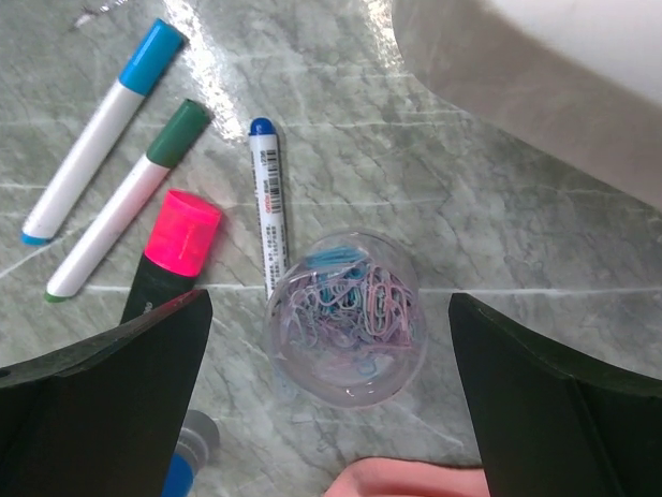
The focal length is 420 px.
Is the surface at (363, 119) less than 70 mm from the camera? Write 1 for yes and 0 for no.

0

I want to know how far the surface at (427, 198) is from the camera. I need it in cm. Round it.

19 cm

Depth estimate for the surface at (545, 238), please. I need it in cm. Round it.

18 cm

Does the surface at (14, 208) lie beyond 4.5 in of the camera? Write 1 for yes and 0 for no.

1

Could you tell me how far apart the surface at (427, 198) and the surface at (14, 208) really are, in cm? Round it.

20 cm

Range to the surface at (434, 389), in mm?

208 mm

